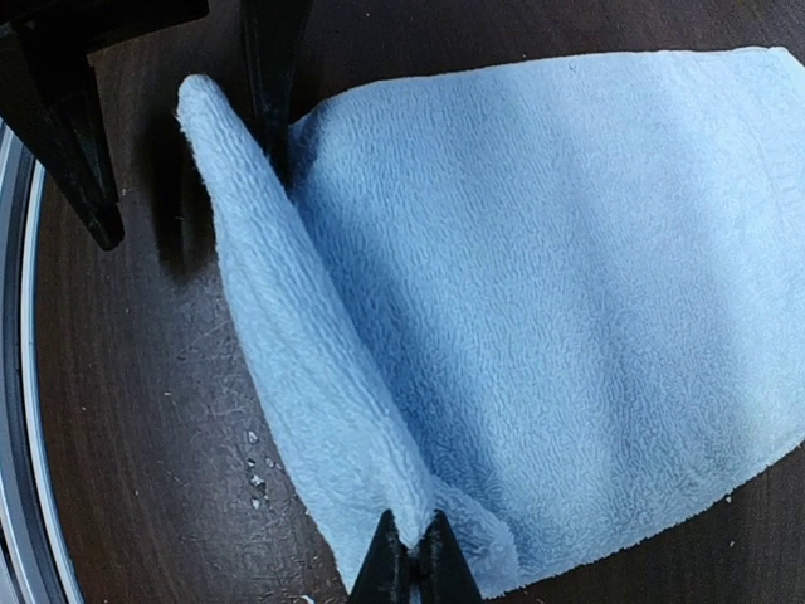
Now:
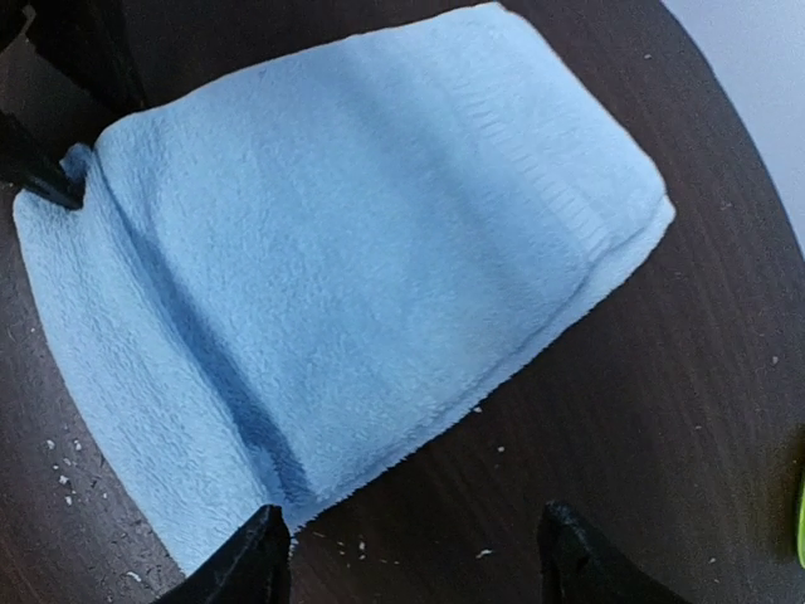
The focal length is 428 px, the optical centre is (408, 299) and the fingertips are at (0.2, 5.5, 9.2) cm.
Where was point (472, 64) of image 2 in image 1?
[773, 115]
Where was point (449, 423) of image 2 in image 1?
[699, 509]
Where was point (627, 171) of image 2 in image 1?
out of view
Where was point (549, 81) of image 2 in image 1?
out of view
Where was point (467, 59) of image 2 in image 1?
[768, 108]
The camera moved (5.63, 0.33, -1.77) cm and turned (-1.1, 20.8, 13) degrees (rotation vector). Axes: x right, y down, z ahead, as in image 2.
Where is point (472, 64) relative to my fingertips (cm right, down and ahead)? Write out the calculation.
In image 1: (773, 115)
Lens distortion: too large to triangulate
Depth ≈ 19.9 cm
Right of the camera ≈ 3.3 cm
Down from the camera ≈ -12.3 cm
From the fingertips = (right, down, depth) - fingertips = (3.3, -12.3, 19.9) - (0.2, 5.5, 9.2) = (3.1, -17.8, 10.7) cm
Would closing now pinch that exact spot? no
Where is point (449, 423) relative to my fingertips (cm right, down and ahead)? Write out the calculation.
In image 1: (699, 509)
Lens distortion: too large to triangulate
Depth ≈ 16.9 cm
Right of the camera = (x - centre x) · depth / focal length = (449 - 408) · 16.9 / 428 = 1.6 cm
Down from the camera = (y - centre y) · depth / focal length = (423 - 299) · 16.9 / 428 = 4.9 cm
From the fingertips = (right, down, depth) - fingertips = (1.6, 4.9, 16.9) - (0.2, 5.5, 9.2) = (1.4, -0.6, 7.7) cm
Would closing now pinch that exact spot? no
